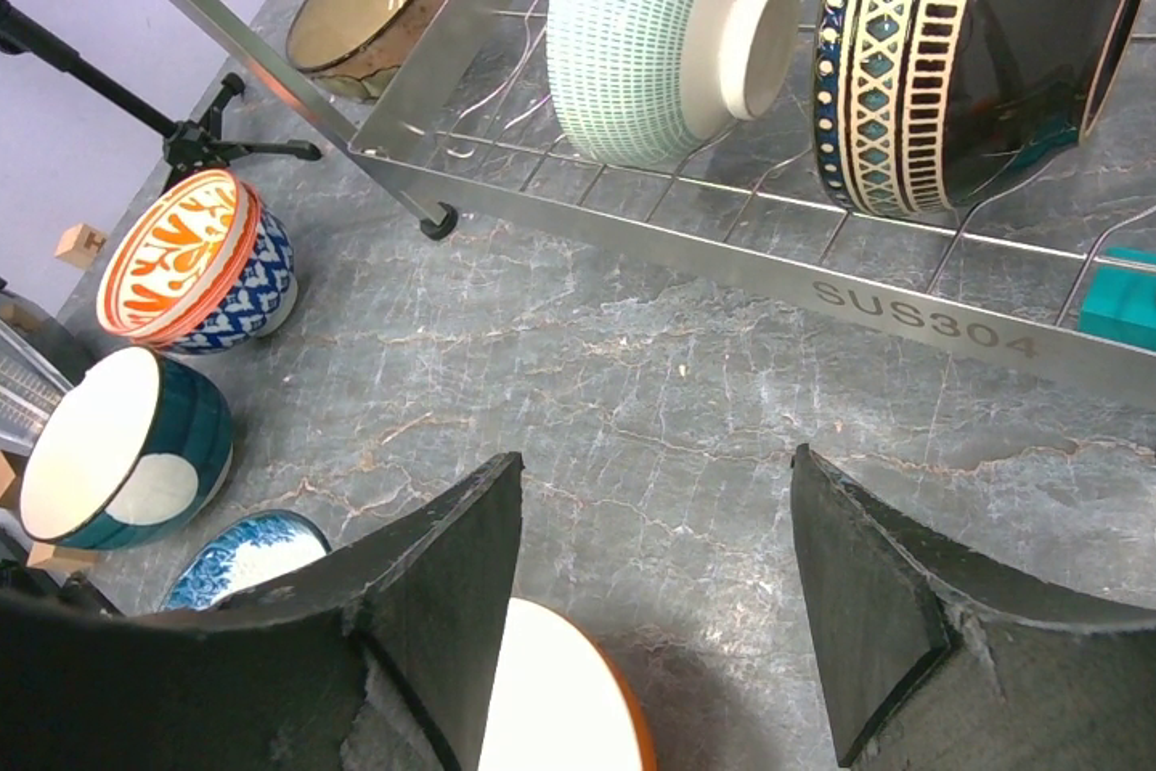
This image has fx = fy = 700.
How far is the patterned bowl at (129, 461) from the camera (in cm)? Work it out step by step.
Real span ≈ 10.3 cm
Opposite edges: (86, 547), (178, 364)
Span in the image = √((178 - 86)² + (547 - 364)²) = 205 px
Distance from the camera = focal length × real span / span in the image = 700 × 10.3 / 205 = 35.2 cm
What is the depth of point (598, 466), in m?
0.30
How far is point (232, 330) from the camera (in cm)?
40.3
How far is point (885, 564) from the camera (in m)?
0.09
